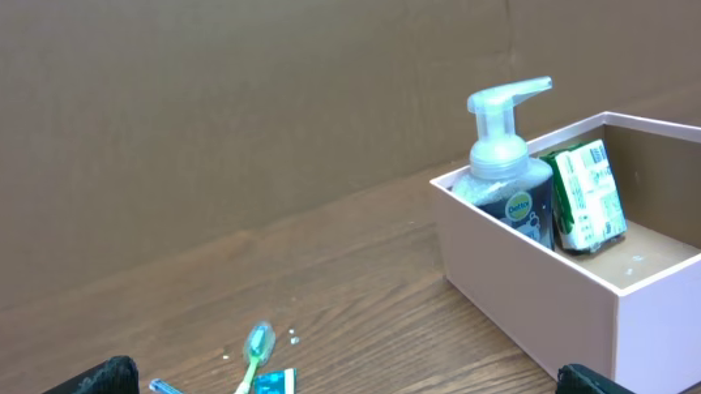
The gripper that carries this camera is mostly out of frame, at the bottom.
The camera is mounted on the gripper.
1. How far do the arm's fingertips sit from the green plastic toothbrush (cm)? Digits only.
29.0
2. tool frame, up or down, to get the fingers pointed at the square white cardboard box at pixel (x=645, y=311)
down
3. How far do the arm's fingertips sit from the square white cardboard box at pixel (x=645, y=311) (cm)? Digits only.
17.7
